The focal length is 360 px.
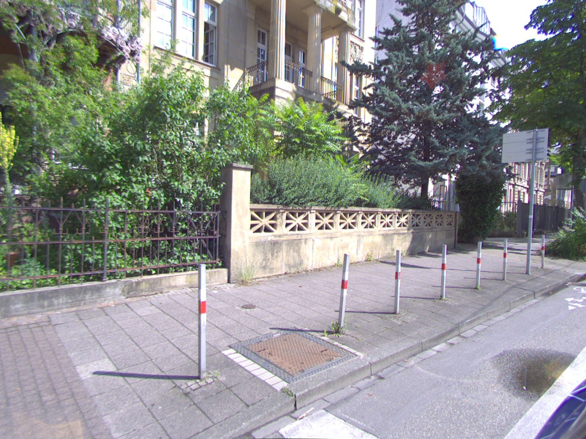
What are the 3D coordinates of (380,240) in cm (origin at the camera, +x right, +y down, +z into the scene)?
(239, 56, 1000)

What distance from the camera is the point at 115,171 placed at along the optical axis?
17.6 ft

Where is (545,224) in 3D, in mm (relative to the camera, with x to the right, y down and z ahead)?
(18264, 357, 26633)

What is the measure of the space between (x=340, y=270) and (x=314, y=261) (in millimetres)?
593

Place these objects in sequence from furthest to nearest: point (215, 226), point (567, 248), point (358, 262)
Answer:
point (567, 248), point (358, 262), point (215, 226)

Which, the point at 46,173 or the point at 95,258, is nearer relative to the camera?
the point at 95,258

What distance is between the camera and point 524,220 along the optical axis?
73.1 feet

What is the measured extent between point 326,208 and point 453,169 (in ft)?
20.3

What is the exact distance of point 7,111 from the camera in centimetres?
692

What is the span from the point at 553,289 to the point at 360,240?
428 centimetres

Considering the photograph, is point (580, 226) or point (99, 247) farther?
point (580, 226)

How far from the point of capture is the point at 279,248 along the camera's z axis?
729cm

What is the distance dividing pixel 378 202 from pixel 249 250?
185 inches

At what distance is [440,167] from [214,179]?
24.8 feet

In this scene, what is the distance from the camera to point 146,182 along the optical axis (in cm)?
628

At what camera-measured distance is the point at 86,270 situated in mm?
4853

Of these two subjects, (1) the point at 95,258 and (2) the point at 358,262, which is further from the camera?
(2) the point at 358,262

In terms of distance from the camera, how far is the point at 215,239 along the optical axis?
21.5 ft

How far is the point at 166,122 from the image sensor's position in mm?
5712

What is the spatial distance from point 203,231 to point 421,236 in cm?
787

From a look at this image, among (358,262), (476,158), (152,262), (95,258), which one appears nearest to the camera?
(95,258)

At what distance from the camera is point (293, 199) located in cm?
746

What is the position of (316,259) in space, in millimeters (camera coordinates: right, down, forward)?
(530, 848, 8121)
